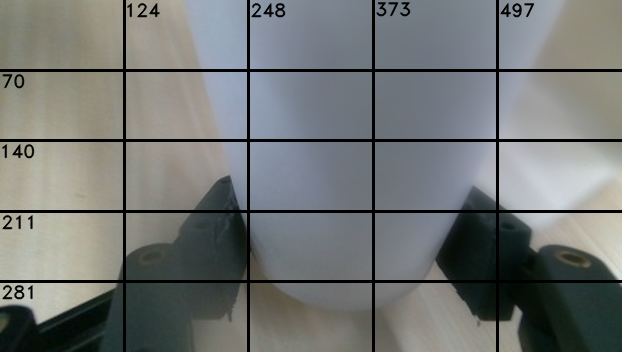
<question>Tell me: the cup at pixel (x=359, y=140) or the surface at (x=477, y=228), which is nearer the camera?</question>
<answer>The cup at pixel (x=359, y=140) is closest.</answer>
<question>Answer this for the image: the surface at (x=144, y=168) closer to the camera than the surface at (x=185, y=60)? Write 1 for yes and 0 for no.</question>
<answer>1</answer>
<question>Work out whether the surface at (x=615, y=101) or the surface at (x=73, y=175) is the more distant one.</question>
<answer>The surface at (x=615, y=101) is farther.</answer>
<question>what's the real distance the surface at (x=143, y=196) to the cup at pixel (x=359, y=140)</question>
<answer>approx 100mm</answer>
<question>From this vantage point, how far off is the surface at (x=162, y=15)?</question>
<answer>I'd say 181mm.</answer>
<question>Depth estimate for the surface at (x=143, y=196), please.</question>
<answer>Its depth is about 117mm.</answer>
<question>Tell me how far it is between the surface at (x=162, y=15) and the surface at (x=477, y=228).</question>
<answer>~194mm</answer>
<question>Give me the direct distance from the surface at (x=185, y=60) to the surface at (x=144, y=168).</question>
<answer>~68mm</answer>
